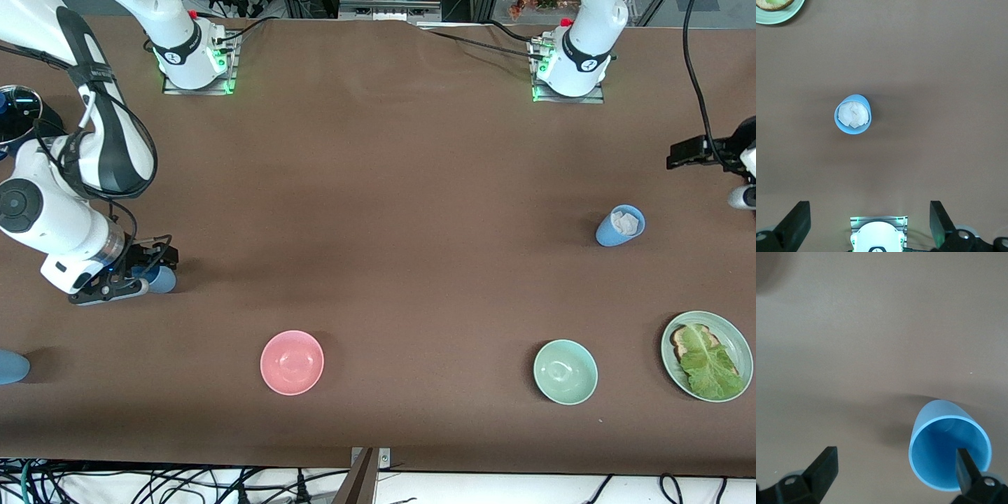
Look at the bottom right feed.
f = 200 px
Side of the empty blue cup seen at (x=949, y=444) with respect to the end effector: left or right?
I'm going with right.
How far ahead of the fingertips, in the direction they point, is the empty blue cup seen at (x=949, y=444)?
Looks like 0.105 m.
